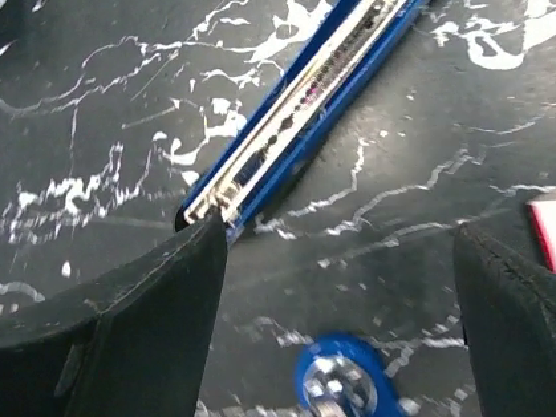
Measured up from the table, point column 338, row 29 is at 0.8 inches.
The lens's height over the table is 8.4 inches.
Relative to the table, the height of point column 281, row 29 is 0.0 inches.
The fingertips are 2.6 inches off the table.
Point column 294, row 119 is 1.0 inches above the table.
